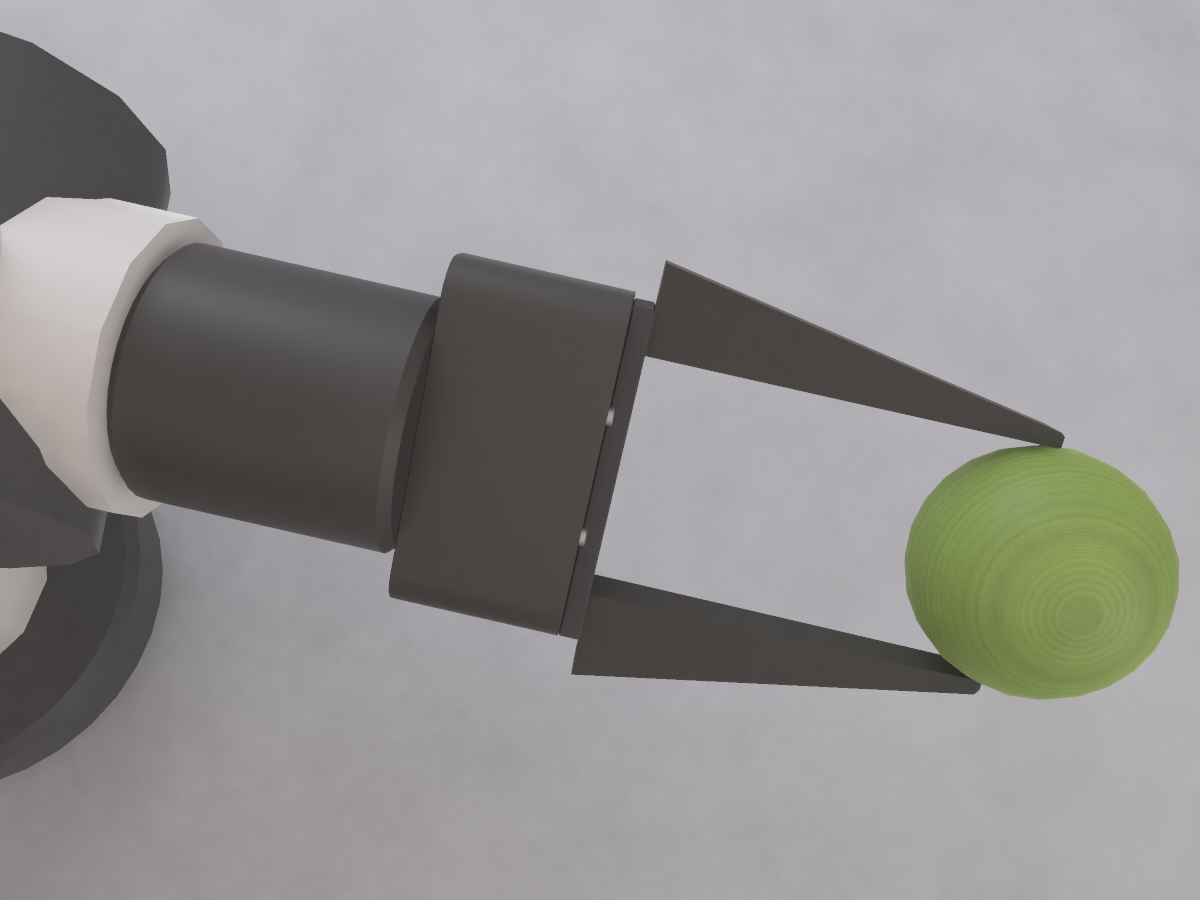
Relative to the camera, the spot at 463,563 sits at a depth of twenty-eight centimetres.
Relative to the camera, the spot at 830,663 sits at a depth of twenty-eight centimetres.
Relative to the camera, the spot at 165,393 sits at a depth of twenty-five centimetres.
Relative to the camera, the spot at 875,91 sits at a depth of fifty-one centimetres.
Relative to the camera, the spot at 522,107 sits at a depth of forty-nine centimetres.
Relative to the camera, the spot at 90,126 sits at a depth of twenty-eight centimetres.
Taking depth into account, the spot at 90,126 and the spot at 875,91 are thirty-seven centimetres apart.
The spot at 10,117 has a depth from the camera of twenty-six centimetres.
